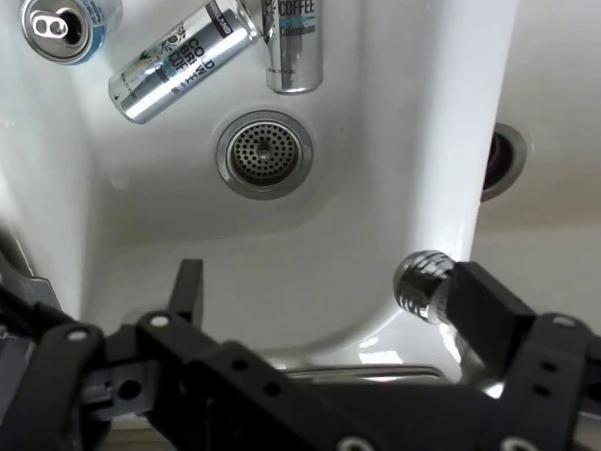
Q: What does the drain near (265, 151) measure across in m? No need to be exact. Reply in plain English.
A: Side to side, the width of the drain near (265, 151) is about 0.11 meters.
